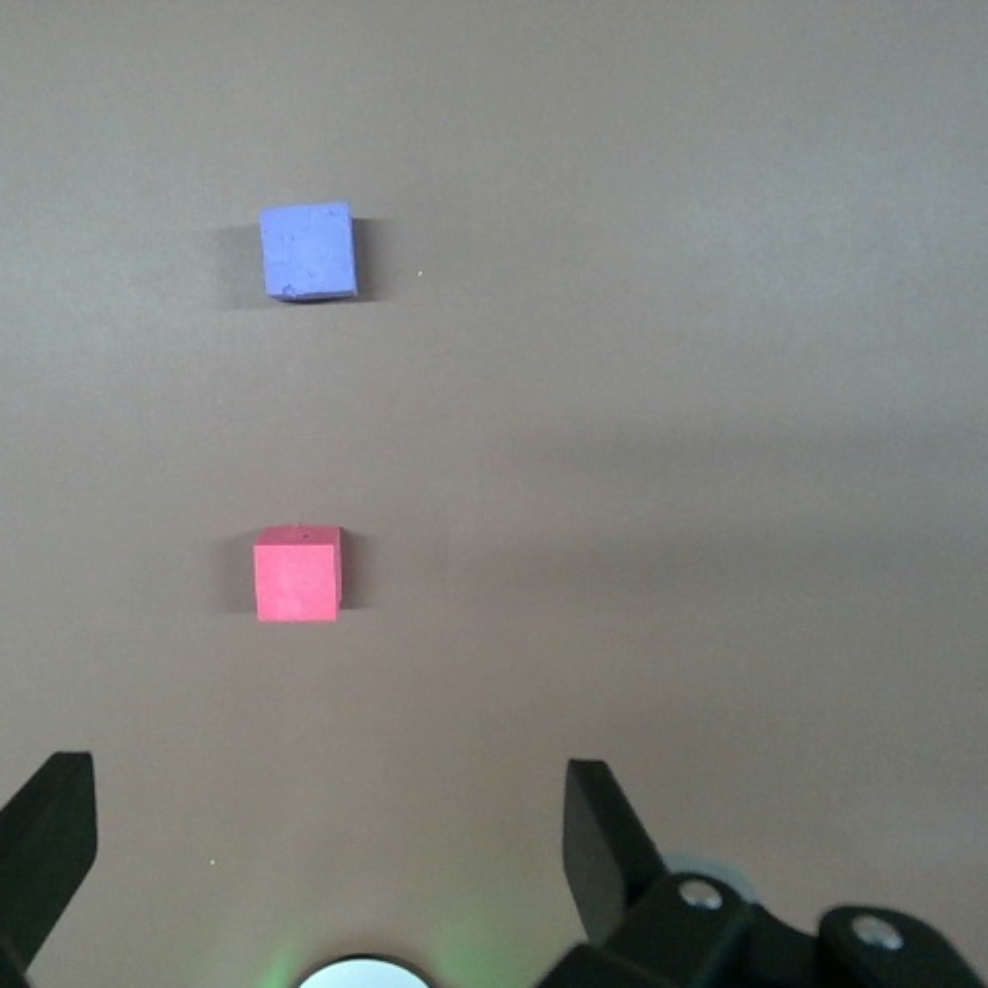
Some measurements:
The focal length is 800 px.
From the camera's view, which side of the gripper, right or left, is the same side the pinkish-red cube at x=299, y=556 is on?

Left.

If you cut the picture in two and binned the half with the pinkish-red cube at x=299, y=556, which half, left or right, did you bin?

Left.

